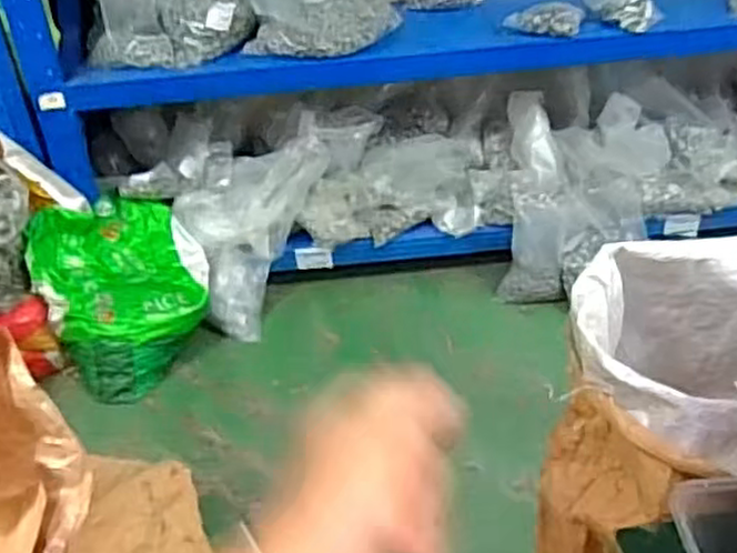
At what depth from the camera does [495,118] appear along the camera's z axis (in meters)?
1.907

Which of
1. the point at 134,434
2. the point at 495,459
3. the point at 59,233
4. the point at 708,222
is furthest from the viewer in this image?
the point at 708,222

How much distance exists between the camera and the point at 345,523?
31.8 centimetres

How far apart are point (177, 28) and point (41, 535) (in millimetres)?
1066

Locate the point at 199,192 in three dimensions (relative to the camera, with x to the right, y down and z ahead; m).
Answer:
(-0.388, -0.192, 1.814)

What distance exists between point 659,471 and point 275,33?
1329mm

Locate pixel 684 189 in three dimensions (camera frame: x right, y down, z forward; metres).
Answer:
(0.740, -0.204, 1.846)

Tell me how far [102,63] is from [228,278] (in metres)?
0.523

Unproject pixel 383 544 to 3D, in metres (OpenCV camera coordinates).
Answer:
(0.006, 0.109, 0.323)

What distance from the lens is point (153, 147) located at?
73.98 inches

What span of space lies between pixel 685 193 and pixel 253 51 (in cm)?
104.3

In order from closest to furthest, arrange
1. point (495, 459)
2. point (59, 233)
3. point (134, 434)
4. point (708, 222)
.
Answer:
1. point (495, 459)
2. point (134, 434)
3. point (59, 233)
4. point (708, 222)

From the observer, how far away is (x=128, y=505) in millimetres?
1117

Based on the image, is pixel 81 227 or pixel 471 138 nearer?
pixel 81 227

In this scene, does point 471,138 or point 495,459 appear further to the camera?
point 471,138

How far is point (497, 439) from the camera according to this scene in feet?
4.617

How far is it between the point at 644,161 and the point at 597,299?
53.31 inches

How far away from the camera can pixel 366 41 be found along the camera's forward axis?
161.3 centimetres

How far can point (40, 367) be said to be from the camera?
5.553ft

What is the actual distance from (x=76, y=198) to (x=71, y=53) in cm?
34.3

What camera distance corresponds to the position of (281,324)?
180.9cm

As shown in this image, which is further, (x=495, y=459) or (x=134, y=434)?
(x=134, y=434)

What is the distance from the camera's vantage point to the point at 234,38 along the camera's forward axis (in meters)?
1.654
